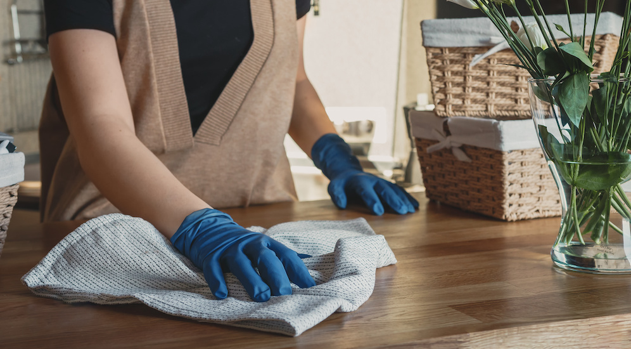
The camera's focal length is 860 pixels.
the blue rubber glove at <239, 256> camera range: 103.3 cm
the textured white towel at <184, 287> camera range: 103.2 cm
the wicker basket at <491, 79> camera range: 135.9 cm
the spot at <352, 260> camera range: 103.5 cm
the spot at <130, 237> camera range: 106.3 cm
